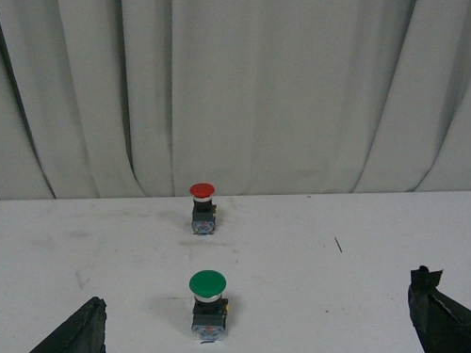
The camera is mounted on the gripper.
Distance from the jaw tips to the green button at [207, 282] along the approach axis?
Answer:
8.9 in
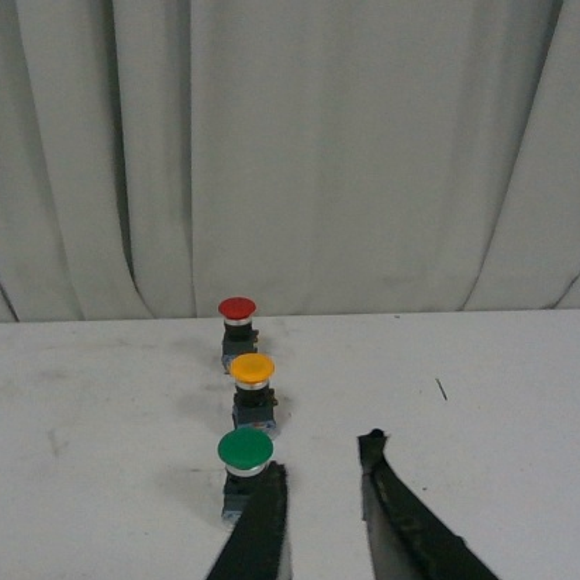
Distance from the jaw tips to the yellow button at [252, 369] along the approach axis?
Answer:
12.8 in
